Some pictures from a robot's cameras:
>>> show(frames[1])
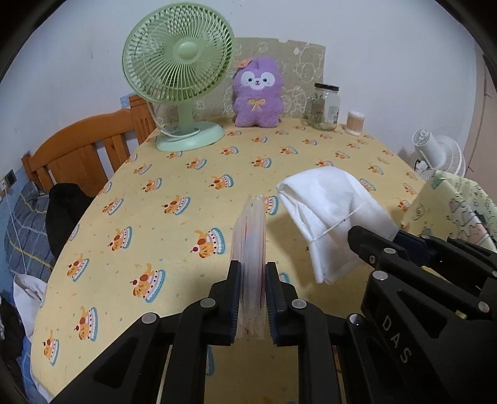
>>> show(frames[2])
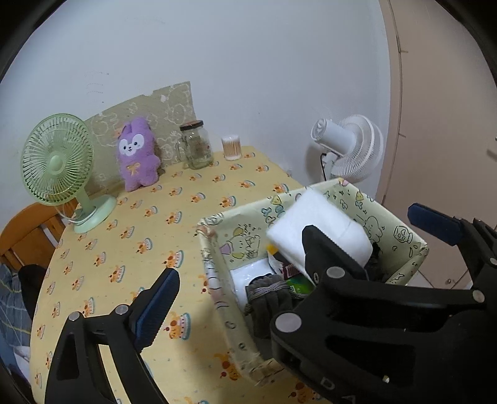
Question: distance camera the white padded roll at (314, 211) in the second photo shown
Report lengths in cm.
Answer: 16.7cm

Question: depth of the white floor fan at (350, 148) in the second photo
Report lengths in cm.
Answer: 60.6cm

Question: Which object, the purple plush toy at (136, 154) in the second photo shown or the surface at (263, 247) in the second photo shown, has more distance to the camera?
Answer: The purple plush toy at (136, 154) in the second photo shown

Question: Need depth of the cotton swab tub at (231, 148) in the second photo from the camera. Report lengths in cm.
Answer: 55.3cm

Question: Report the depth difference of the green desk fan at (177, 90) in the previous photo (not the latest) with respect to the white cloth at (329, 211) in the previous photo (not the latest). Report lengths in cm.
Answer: 14.0cm

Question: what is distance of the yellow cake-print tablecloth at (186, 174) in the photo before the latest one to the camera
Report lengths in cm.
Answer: 30.1cm

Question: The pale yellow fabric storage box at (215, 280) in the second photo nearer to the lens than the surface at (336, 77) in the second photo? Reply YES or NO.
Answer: YES

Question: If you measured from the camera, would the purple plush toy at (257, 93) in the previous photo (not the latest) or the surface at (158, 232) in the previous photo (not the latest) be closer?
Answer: The surface at (158, 232) in the previous photo (not the latest)

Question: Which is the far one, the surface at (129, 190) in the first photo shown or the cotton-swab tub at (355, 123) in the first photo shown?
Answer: The cotton-swab tub at (355, 123) in the first photo shown

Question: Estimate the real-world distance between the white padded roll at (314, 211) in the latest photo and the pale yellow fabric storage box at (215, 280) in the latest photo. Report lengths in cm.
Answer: 10.4cm

